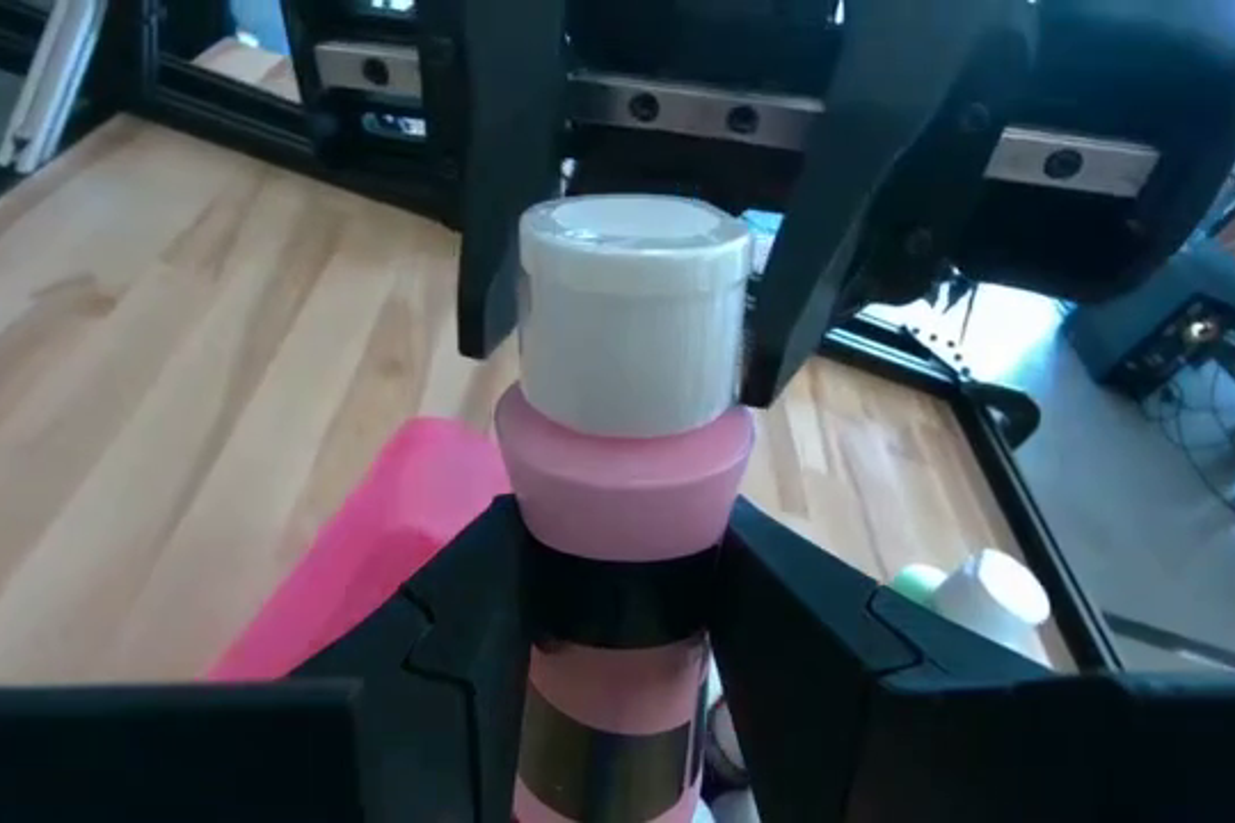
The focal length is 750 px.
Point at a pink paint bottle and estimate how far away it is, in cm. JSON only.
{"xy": [623, 424], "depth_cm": 8.3}
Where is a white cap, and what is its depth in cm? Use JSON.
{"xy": [639, 259], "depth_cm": 7.4}
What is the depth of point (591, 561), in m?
0.085
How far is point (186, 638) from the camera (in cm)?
30.0
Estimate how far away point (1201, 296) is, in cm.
277.9
